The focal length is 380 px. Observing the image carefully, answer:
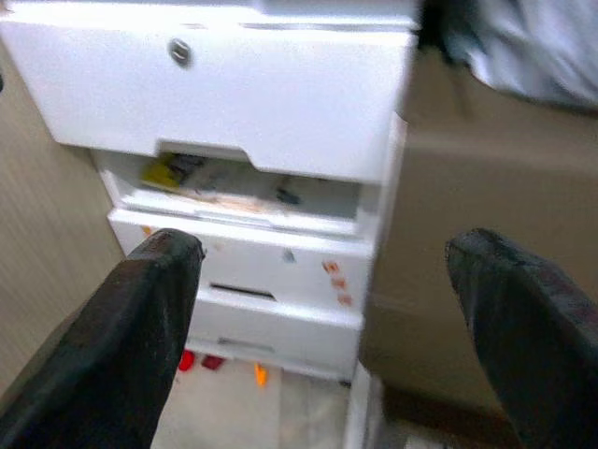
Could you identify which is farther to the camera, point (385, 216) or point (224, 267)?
point (224, 267)

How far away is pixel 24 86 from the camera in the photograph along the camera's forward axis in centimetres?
42.7

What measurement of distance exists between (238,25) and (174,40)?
62mm

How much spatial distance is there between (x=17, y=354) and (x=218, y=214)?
296mm

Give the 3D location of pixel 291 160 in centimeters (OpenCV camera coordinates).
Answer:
(-0.7, -6.5, 40.9)

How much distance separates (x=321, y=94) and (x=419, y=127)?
0.154 m

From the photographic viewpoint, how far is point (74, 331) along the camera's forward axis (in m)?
0.059

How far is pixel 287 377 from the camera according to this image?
854mm

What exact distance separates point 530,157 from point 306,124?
217mm

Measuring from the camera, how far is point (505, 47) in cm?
30.1

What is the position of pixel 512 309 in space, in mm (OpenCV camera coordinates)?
(42, 17, 74)

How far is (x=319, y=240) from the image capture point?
20.79 inches

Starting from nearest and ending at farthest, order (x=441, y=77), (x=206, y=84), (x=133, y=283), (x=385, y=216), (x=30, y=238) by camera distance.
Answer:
1. (x=133, y=283)
2. (x=385, y=216)
3. (x=441, y=77)
4. (x=206, y=84)
5. (x=30, y=238)

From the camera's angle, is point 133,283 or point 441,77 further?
point 441,77

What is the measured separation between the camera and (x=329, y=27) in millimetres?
330

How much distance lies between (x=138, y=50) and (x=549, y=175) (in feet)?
1.181

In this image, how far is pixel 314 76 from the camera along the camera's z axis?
13.60 inches

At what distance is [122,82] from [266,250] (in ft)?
0.900

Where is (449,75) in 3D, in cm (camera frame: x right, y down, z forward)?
(12.7, -12.2, 31.9)

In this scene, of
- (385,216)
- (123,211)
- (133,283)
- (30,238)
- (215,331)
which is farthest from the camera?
(215,331)

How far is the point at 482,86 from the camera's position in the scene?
1.026ft

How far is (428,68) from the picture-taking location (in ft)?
1.049

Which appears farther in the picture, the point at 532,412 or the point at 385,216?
the point at 385,216
